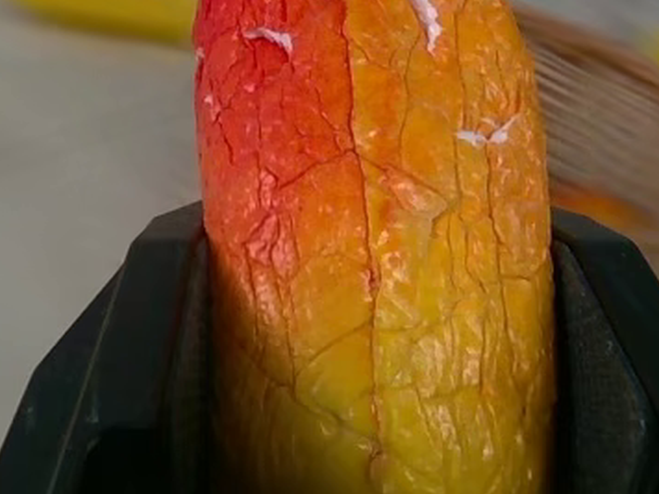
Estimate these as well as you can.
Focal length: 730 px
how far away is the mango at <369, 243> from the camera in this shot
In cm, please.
6.6 cm
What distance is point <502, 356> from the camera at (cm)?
6.9 cm
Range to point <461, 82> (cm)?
7.1 cm
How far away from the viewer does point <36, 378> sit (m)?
0.066 m
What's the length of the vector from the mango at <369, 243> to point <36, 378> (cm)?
3.2 cm
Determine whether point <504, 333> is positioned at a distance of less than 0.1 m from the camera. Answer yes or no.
yes
